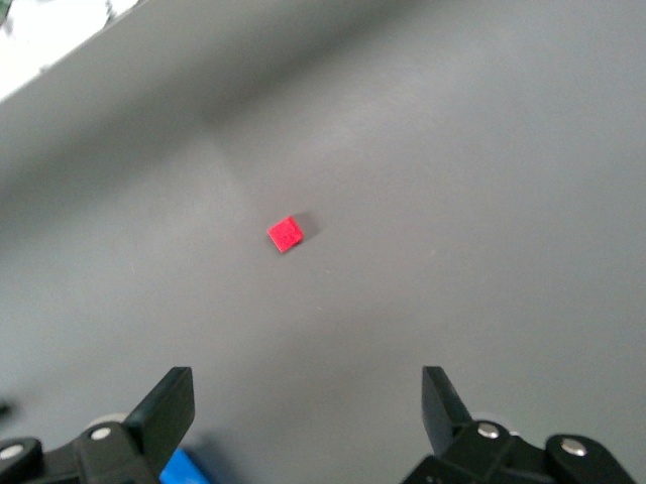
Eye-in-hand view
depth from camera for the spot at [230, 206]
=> 22.7 inches
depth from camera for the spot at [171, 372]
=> 5.5 inches
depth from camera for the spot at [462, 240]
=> 22.6 inches
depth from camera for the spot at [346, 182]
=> 22.2 inches
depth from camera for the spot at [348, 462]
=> 25.1 inches
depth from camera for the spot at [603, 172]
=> 21.7 inches
